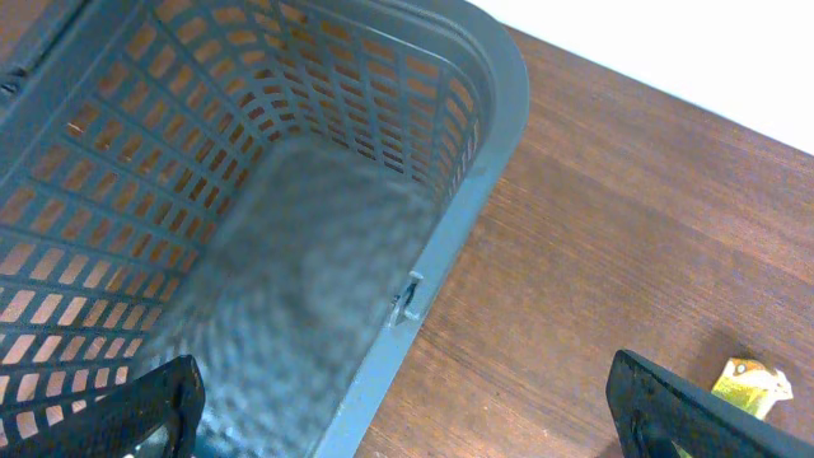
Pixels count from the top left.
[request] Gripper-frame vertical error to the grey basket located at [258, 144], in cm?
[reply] 4.9 down
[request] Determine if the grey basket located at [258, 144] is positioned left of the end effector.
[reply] Yes
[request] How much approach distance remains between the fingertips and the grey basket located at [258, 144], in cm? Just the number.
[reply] 40.3
